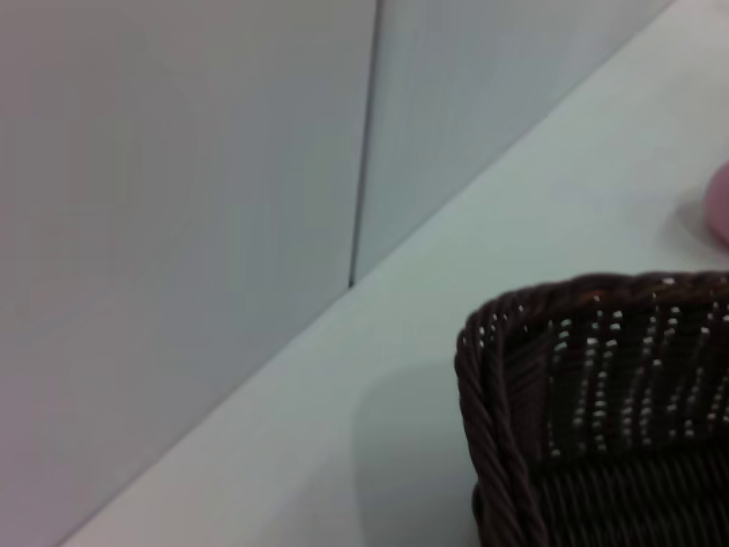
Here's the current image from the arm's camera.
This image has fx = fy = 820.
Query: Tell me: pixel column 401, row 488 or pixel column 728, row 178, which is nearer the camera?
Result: pixel column 401, row 488
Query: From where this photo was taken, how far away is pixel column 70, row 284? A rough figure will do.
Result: about 264mm
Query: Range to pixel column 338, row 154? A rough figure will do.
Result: about 356mm
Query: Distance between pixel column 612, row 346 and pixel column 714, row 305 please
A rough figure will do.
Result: about 43mm
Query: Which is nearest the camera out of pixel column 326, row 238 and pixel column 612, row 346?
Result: pixel column 612, row 346
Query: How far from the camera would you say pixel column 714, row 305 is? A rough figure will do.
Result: about 334mm
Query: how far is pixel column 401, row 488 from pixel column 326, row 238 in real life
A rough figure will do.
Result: about 120mm
